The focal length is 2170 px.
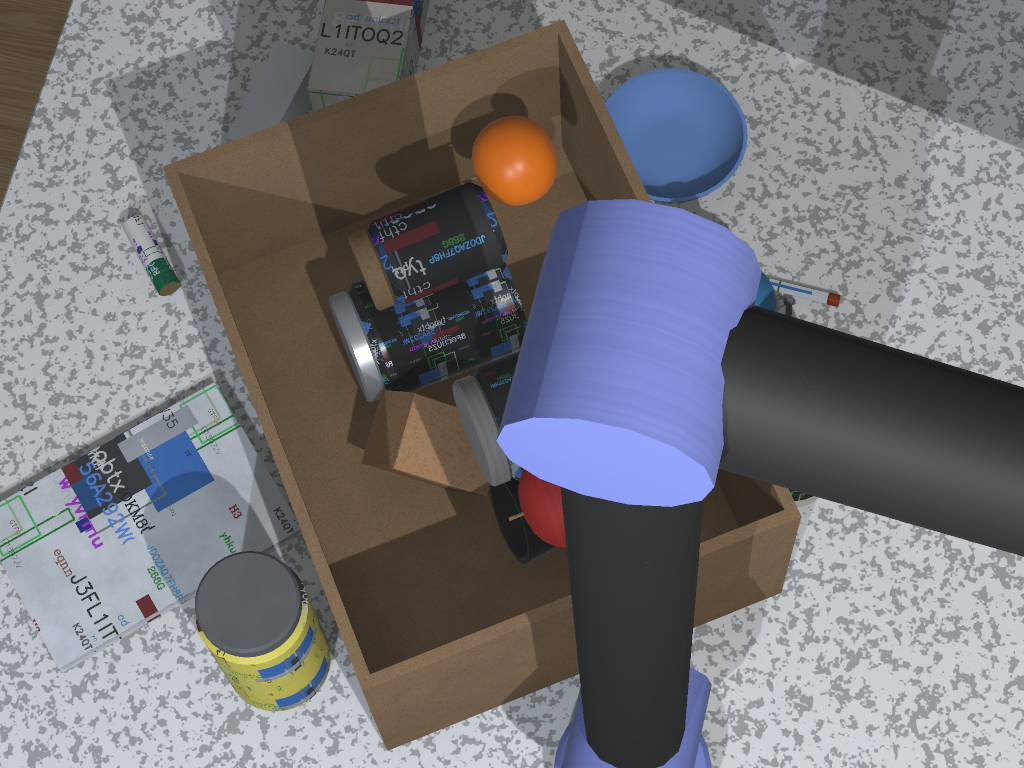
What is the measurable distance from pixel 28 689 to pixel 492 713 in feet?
1.083

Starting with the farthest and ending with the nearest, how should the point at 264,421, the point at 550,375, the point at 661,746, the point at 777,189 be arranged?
the point at 777,189 → the point at 264,421 → the point at 661,746 → the point at 550,375

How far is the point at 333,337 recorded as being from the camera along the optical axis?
5.345 feet

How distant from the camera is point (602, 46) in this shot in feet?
5.638

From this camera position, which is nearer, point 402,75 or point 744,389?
point 744,389

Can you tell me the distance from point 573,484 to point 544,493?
0.580 meters

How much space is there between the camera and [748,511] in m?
1.506

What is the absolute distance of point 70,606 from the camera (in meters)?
1.548

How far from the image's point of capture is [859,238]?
64.82 inches

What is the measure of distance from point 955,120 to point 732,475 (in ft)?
1.210

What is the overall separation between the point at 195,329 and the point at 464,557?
27.5 cm

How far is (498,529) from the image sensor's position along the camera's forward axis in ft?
5.141

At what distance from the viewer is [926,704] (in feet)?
4.953

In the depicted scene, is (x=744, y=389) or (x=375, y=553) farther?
(x=375, y=553)

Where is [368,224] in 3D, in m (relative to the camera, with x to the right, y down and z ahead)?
(-0.110, -0.122, 1.664)

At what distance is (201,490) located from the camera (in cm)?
157.8

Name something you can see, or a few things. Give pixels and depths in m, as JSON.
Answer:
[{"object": "bowl", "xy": [679, 132], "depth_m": 1.682}, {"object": "book", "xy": [138, 525], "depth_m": 1.569}]

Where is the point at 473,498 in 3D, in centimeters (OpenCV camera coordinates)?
(-2.8, 8.3, 157.7)
